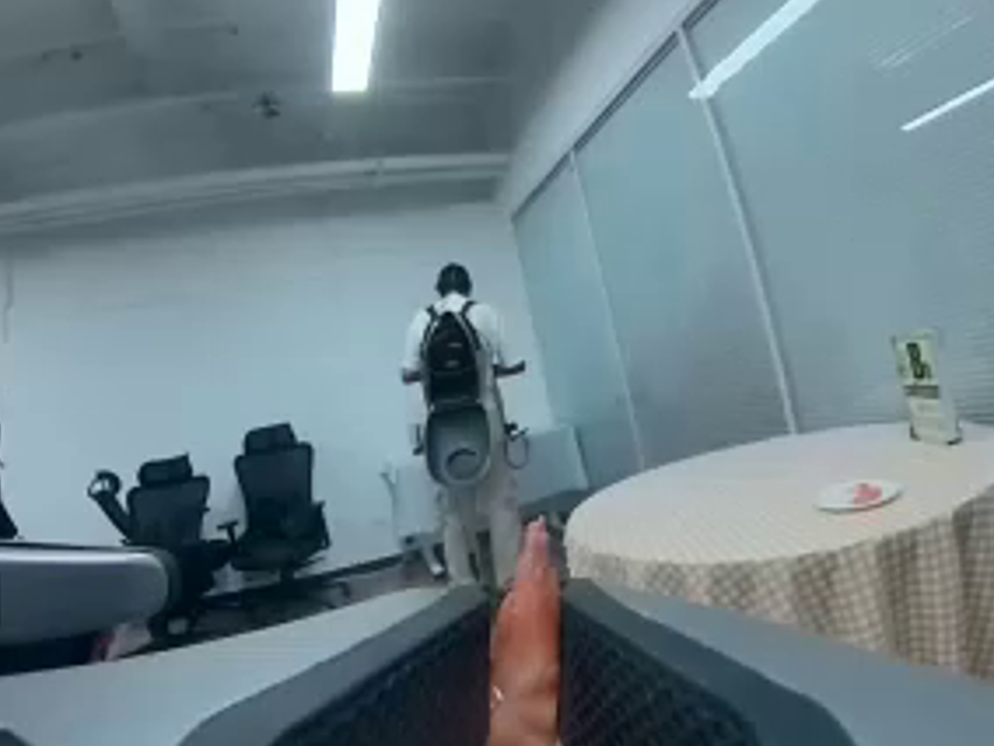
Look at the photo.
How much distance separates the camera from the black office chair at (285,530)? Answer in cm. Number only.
275.0

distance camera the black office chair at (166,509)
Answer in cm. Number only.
251.6

